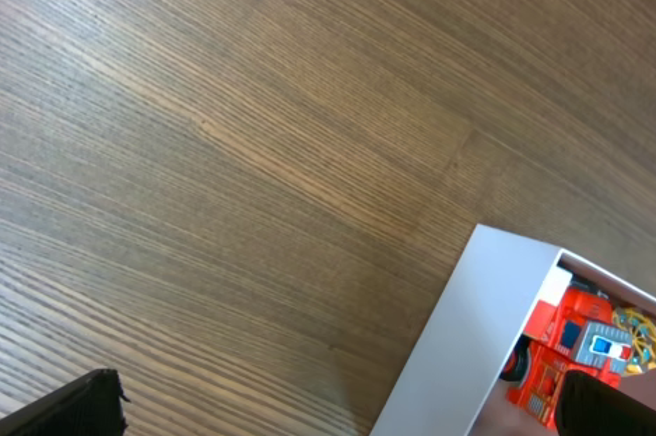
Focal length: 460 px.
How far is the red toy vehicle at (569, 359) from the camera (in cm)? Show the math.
Real span ~ 10.0 cm
Edge pixels: (539, 421), (602, 294)
Span in the image = sqrt((602 - 539)**2 + (421 - 294)**2) = 142 px
Depth = focal length * real span / span in the image = 460 * 10.0 / 142 = 32.4 cm
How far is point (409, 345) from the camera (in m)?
0.333
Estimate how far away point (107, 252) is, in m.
0.278
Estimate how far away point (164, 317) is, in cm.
29.2
